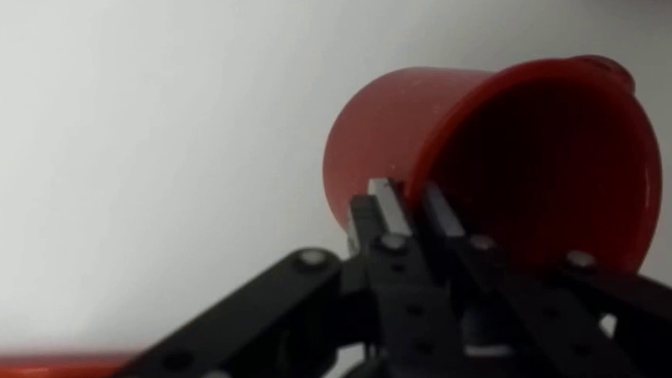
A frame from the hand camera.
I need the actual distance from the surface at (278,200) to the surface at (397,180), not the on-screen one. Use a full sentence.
Between the surface at (278,200) and the surface at (397,180), the distance is 18.1 centimetres.
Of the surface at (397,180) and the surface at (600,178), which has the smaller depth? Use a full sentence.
From the camera's viewpoint, the closer of the surface at (397,180) and the surface at (600,178) is the surface at (397,180).
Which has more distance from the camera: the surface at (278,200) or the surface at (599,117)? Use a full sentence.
In this photo, of the surface at (599,117) and the surface at (278,200), the more distant one is the surface at (278,200).
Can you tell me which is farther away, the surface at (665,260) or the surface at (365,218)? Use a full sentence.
Given the surface at (665,260) and the surface at (365,218), the farther one from the lens is the surface at (665,260).
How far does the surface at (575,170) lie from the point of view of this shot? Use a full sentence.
In camera coordinates, the surface at (575,170) has a depth of 21.4 centimetres.
